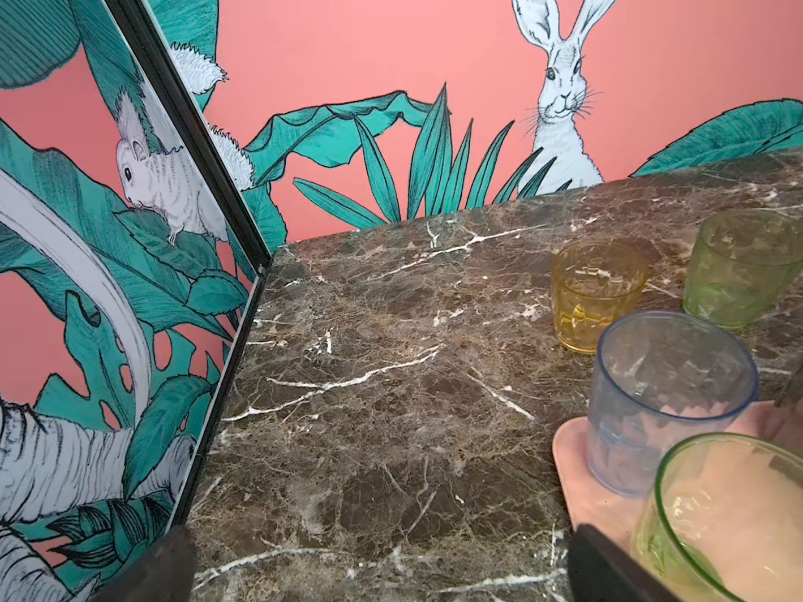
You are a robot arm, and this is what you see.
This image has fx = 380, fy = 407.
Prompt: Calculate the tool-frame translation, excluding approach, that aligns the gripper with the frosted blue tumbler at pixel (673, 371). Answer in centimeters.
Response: 21.4 centimeters to the right, 6.0 centimeters down.

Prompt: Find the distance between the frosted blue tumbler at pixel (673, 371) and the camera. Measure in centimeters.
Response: 27.2 centimeters.

